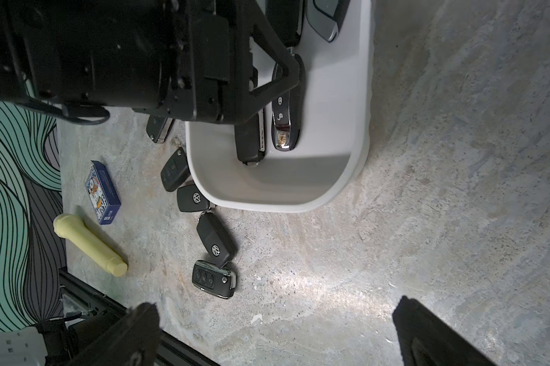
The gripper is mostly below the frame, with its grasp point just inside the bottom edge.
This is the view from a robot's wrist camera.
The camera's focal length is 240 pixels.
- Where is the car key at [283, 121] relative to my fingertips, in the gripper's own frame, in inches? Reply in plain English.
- Measured from the fingertips in the tool frame, the car key at [283, 121] lies 0.2 inches to the right, 2.3 inches up and 6.9 inches forward.
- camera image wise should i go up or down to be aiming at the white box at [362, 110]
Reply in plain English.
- In image space, the end effector points at the white box at [362, 110] after moving up.
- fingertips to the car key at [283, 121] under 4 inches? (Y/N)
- N
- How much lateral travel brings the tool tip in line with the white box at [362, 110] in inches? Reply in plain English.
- The arm's lateral step to align the jaws with the white box at [362, 110] is 2.1 inches to the right.
